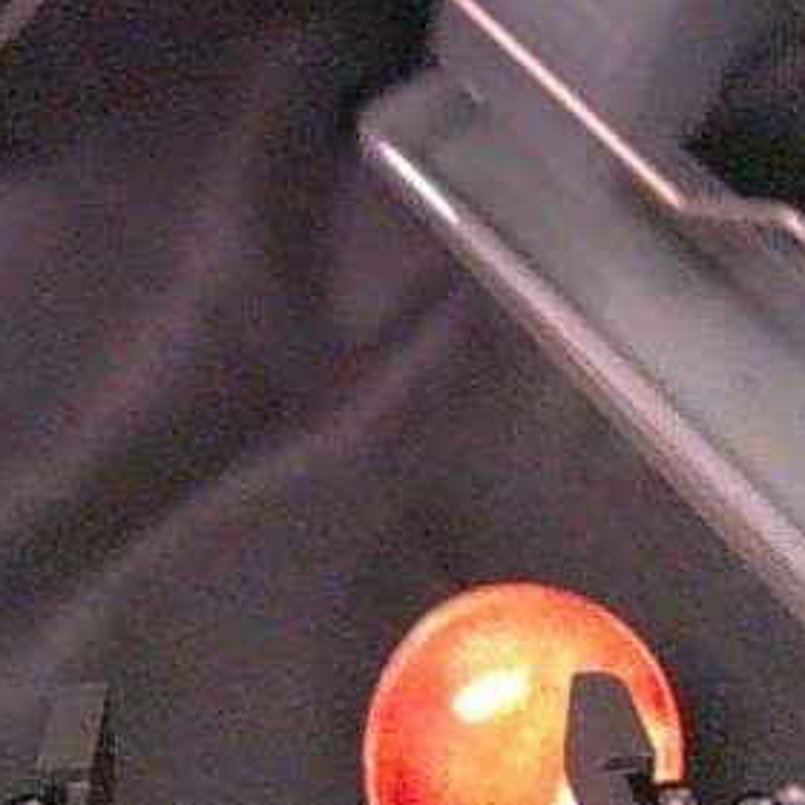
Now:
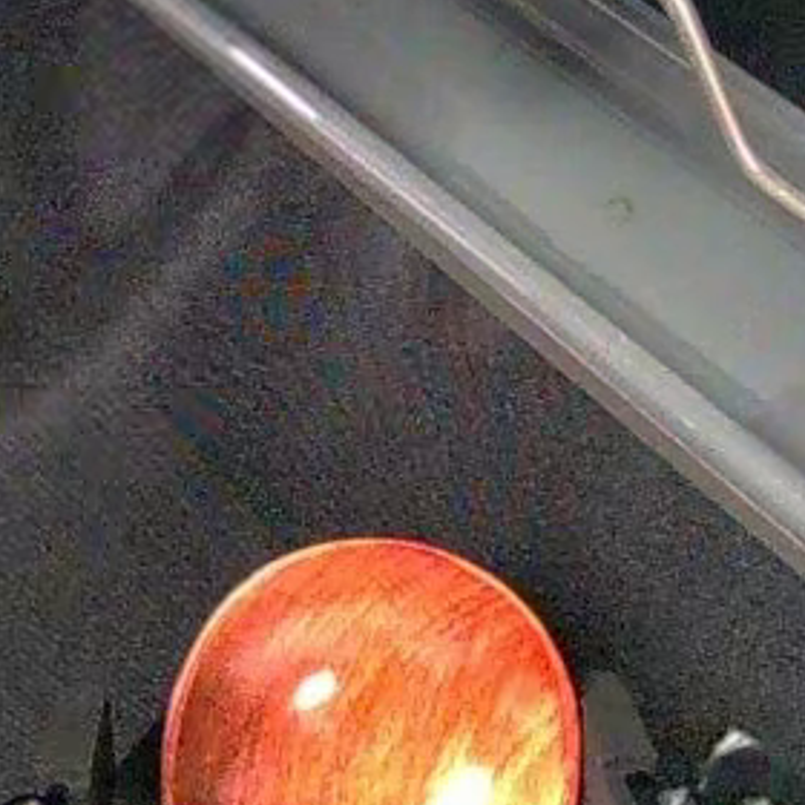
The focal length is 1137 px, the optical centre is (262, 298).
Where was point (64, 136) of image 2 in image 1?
[318, 265]
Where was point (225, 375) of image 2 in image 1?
[427, 461]
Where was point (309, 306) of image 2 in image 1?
[494, 419]
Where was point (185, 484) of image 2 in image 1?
[390, 538]
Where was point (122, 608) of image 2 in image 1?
[335, 622]
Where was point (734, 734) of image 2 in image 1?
[795, 790]
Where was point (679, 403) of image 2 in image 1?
[776, 532]
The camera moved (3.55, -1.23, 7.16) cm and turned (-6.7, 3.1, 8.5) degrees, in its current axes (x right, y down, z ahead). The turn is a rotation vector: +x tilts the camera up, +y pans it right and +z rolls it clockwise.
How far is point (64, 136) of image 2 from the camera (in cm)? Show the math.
Same point in image 1: (318, 265)
Lens distortion: small
With the camera's turn undone = (318, 265) rotated by (6.7, -3.1, -8.5) degrees = (241, 128)
Parallax in x = 241 - 64 = 177 px
Pixels from centre = 241 - 262 = -21 px
Depth = (focal length * move right - pixels from centre * move ahead) / parallax = (1137 * 3.55 - (-21) * 7.16) / 177 = (4036.35 - (-150.36)) / 177 = 4186.71 / 177 = 23.7 cm
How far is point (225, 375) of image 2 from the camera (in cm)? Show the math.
Same point in image 1: (427, 461)
Lens distortion: small
With the camera's turn undone = (427, 461) rotated by (6.7, -3.1, -8.5) degrees = (376, 306)
Parallax in x = 376 - 225 = 151 px
Pixels from centre = 376 - 262 = 114 px
Depth = (focal length * move right - pixels from centre * move ahead) / parallax = (1137 * 3.55 - 114 * 7.16) / 151 = (4036.35 - 816.24) / 151 = 3220.11 / 151 = 21.3 cm
